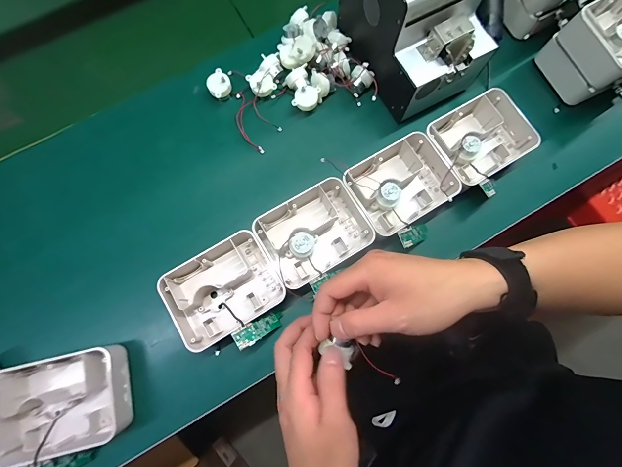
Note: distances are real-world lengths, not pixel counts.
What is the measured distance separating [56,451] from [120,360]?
0.099m

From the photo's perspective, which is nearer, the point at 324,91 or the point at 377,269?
the point at 377,269

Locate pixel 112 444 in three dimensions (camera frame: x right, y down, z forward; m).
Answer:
(-0.237, 0.253, 0.382)

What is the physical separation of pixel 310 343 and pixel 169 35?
23.58 inches

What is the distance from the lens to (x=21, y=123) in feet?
1.612

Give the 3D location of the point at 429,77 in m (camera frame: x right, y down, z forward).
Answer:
(0.154, -0.202, 0.414)

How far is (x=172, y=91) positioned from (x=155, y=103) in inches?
1.24

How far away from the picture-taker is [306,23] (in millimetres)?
461

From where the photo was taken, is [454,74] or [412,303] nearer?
[412,303]

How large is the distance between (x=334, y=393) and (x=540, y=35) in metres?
0.579

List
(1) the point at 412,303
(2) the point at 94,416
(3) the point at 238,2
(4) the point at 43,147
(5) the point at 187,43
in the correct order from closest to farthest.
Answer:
(1) the point at 412,303 < (2) the point at 94,416 < (4) the point at 43,147 < (5) the point at 187,43 < (3) the point at 238,2

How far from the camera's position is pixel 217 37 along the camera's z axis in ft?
1.964

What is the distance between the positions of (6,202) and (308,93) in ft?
1.393

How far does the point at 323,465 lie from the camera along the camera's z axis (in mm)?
242

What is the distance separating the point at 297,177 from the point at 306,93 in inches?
4.59

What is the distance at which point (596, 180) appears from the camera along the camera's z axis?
27.83 inches

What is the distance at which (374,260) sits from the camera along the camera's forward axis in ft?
0.844

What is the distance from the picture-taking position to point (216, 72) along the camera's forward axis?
0.443 metres

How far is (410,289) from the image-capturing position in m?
0.242

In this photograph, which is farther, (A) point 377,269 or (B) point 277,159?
(B) point 277,159

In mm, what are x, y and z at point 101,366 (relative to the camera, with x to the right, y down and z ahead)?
(-236, 150, 360)

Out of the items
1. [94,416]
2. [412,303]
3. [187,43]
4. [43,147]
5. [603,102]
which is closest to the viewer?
[412,303]

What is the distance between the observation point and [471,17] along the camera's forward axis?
1.322ft
